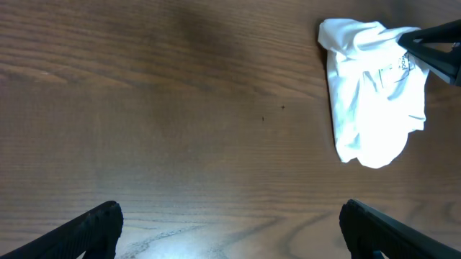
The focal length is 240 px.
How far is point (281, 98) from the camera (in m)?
0.358
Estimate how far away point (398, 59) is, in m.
0.320
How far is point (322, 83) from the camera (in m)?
0.382
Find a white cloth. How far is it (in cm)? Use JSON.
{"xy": [377, 75], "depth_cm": 34.3}
